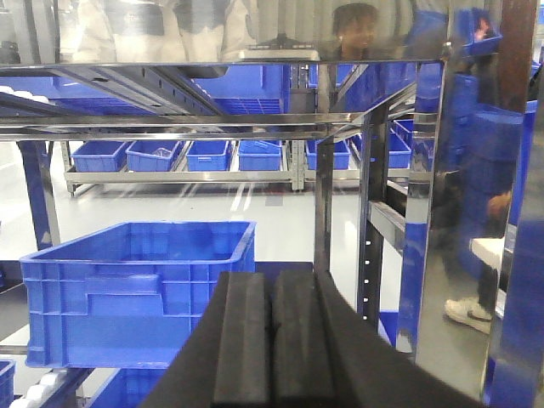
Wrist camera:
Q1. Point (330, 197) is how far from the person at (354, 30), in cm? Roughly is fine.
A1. 83 cm

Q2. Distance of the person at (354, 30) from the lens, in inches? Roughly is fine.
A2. 8 in or so.

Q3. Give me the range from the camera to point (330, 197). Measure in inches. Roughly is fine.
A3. That's 40 in.

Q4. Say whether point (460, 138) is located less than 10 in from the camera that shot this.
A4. Yes

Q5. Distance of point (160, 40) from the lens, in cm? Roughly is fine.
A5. It's about 19 cm away.

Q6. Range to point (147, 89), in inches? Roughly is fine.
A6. Roughly 17 in.

